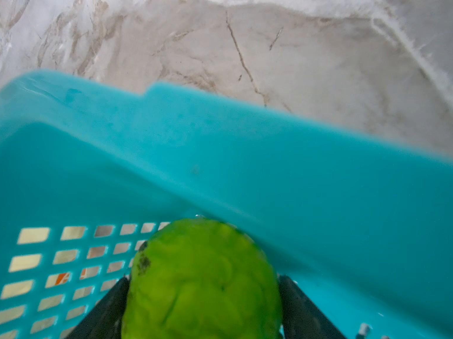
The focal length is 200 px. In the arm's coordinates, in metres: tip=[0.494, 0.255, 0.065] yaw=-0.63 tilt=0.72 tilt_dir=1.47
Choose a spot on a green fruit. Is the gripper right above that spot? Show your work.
Green fruit: pixel (204, 303)
Going straight down, the gripper lands at: (202, 286)
Gap right in the picture ≈ 0.014 m
Gap up in the picture ≈ 0.006 m (as if seen from straight overhead; perspective puts the point's pixel below the landing spot)
Picture right, in the arm's axes = (cos(yaw), sin(yaw)) = (cos(-0.63), sin(-0.63)) = (0.808, -0.589)
Picture up, in the arm's axes = (-sin(yaw), cos(yaw)) = (0.589, 0.808)
Move = gap right × picture right + gap up × picture up = 0.014 × (0.808, -0.589) + 0.006 × (0.589, 0.808) = (0.015, -0.003) m
Goal = tip + move = (0.494, 0.255) + (0.015, -0.003) = (0.509, 0.252) m
Distance to move = √(0.015² + (-0.003)²) = 0.015 m
Lined up (within 0.02 m)? 0.015 < 0.02, so yes
